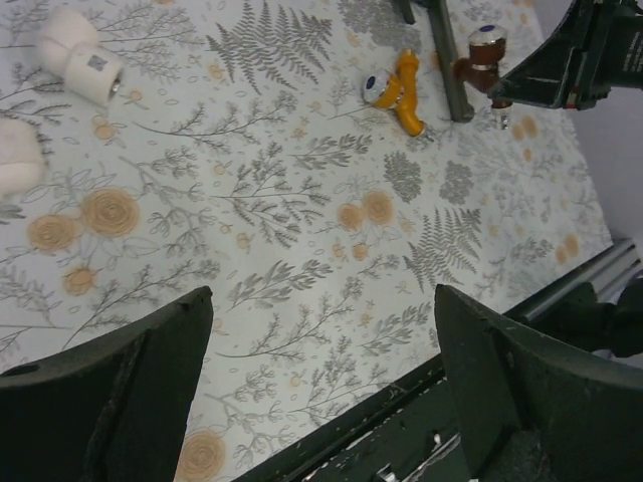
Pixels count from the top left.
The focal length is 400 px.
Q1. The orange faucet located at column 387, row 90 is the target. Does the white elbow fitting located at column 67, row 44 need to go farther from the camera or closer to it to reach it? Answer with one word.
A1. Farther.

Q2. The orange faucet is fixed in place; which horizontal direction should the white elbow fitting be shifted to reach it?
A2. Right.

